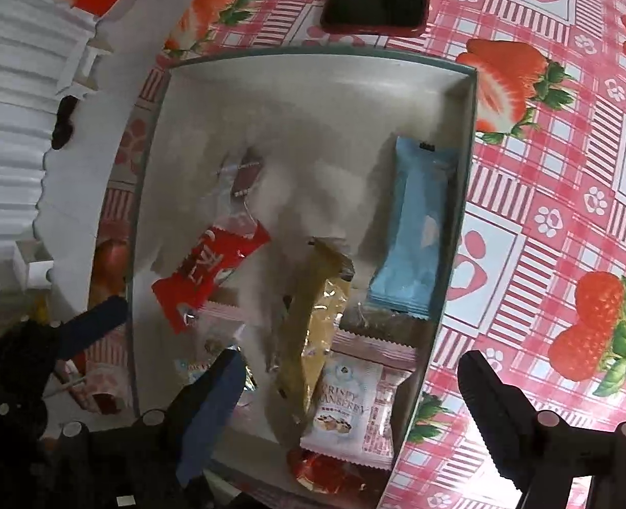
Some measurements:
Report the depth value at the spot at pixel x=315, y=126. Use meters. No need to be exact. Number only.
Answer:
0.18
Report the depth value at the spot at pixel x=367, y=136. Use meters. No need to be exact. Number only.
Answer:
0.17
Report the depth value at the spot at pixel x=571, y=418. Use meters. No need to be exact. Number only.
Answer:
0.14
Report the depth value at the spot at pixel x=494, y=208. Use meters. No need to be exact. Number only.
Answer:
0.16
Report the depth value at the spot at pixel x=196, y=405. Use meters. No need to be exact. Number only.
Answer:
0.07
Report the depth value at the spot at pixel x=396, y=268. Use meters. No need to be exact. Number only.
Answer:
0.17
